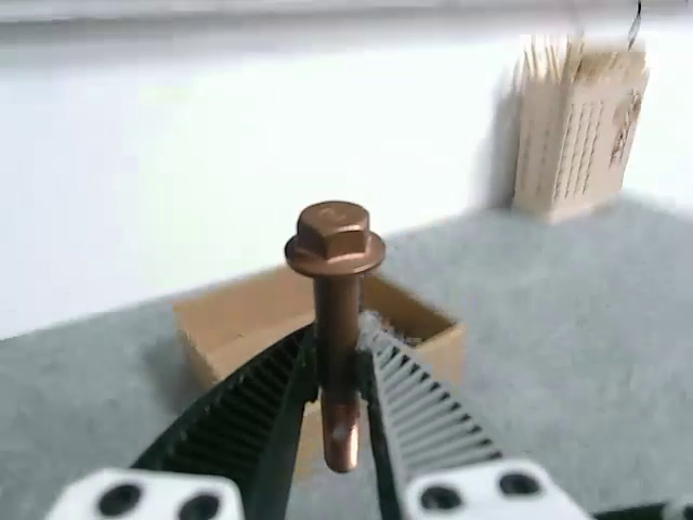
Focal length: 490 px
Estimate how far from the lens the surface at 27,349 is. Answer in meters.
0.408 m

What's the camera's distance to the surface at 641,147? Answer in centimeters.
72.2 cm

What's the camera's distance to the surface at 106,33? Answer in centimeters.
37.1 cm

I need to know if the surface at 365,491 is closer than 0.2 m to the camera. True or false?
false

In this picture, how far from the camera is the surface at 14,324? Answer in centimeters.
41.8 cm

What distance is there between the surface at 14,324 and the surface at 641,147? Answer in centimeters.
81.0 cm

